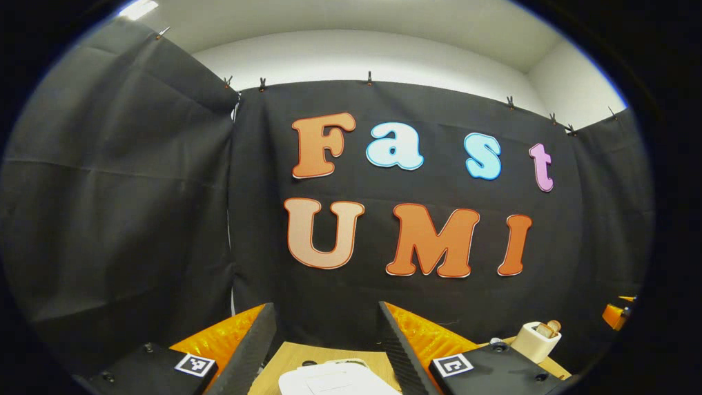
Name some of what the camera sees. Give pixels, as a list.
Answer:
- white chopstick holder (535, 342)

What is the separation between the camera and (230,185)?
95.4cm

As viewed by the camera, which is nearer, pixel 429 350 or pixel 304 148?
pixel 429 350

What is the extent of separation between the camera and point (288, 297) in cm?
86.5

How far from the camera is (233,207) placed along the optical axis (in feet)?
3.096

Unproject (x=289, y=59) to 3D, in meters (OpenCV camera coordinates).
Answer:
(-0.314, -0.924, 1.009)

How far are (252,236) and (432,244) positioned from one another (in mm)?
783

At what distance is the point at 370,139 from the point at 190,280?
98.4cm

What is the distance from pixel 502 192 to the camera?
804 millimetres

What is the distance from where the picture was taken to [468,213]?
2.660ft

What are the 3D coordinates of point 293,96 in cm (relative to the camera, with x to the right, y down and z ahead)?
(-27.3, -58.9, 98.6)

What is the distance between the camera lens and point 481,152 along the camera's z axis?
83.6cm

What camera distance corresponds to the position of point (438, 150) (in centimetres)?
86.4

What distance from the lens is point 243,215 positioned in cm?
93.4

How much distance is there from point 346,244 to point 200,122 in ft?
2.848

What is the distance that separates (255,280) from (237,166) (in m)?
0.631

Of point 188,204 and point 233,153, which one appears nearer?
point 188,204

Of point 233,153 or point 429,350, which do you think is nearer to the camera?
point 429,350
